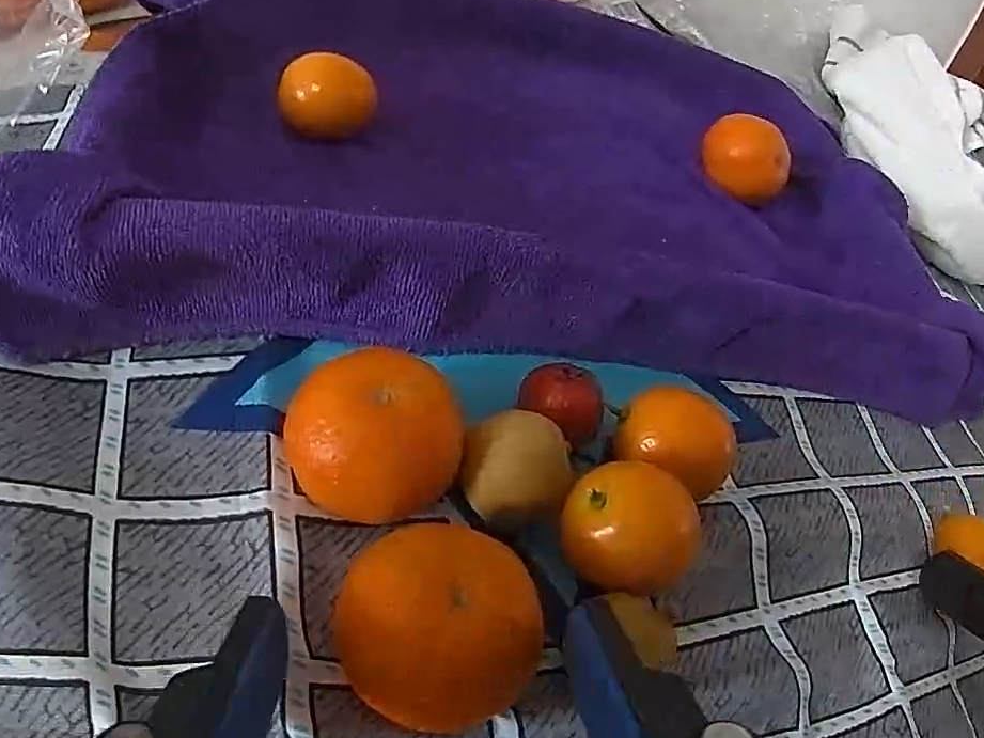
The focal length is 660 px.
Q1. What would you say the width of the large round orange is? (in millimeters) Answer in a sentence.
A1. Measured across, the large round orange comes to 40 mm.

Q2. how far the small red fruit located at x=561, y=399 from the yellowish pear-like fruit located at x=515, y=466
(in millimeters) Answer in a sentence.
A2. The small red fruit located at x=561, y=399 and the yellowish pear-like fruit located at x=515, y=466 sit about 26 mm from each other.

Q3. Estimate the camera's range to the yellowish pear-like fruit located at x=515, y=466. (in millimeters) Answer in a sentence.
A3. The picture puts the yellowish pear-like fruit located at x=515, y=466 at a depth of 143 mm.

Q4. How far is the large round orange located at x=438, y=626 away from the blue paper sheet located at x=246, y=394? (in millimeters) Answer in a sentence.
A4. The 3D distance between the large round orange and the blue paper sheet comes to 78 mm.

